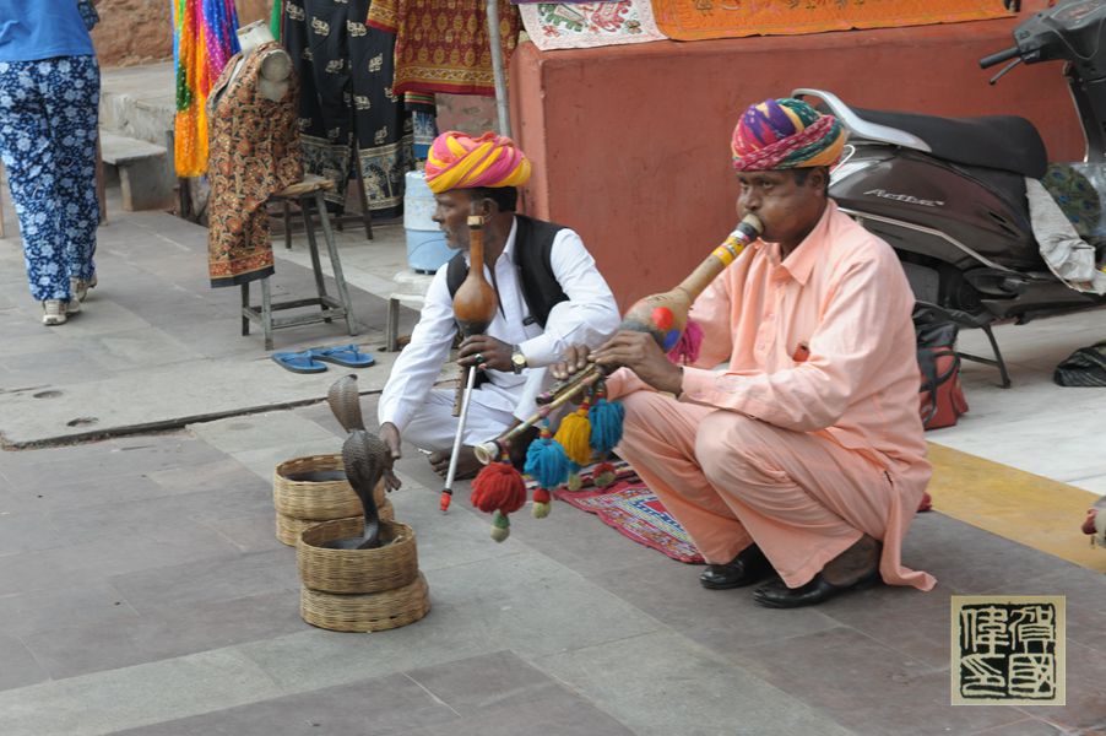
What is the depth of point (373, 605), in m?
3.875
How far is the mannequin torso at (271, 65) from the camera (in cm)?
650.0
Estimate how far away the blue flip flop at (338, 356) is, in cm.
661.7
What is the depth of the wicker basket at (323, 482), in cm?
445.3
